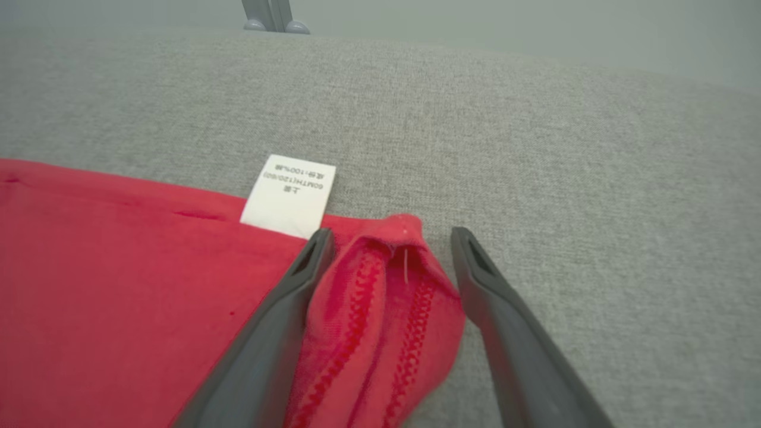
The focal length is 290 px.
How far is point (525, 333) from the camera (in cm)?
6.6
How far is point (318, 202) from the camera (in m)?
0.108
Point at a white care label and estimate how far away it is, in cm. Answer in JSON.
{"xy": [290, 195], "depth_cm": 10.8}
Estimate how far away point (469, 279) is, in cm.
8.3
